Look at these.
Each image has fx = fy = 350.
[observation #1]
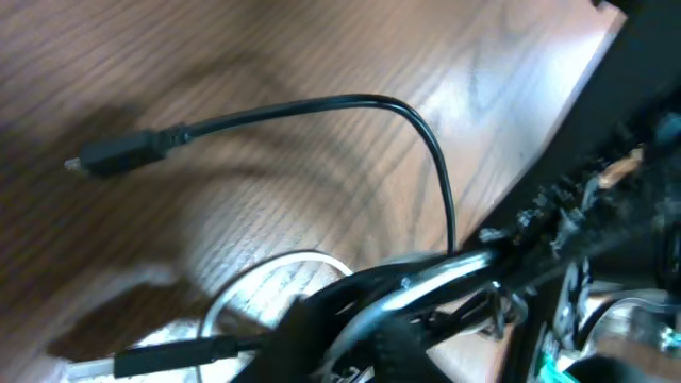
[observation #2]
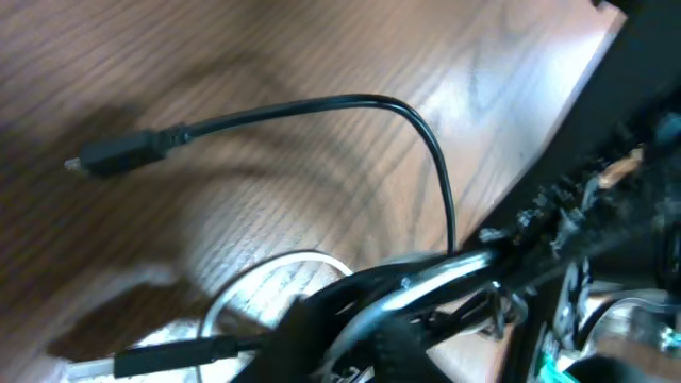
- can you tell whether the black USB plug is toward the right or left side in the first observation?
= left
